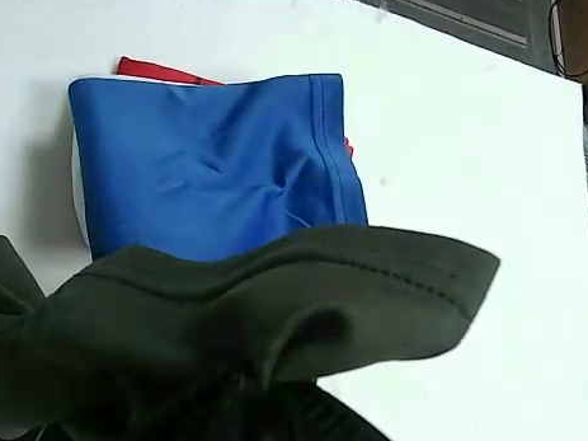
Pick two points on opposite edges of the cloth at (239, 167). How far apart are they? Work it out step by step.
True size ≈ 15.0 cm
Edge pixels: (80, 169), (353, 166)
Apparent size = √((353 - 80)² + (169 - 166)²) = 273 px
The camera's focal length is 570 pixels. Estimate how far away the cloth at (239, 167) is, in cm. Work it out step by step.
Depth = focal length · true size / apparent size = 570 · 15.0 / 273 = 31.3 cm
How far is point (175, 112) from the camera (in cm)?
32.1
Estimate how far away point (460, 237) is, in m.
0.448
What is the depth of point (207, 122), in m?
0.328
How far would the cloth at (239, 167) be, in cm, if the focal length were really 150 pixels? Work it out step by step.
Depth = focal length · true size / apparent size = 150 · 15.0 / 273 = 8.2 cm
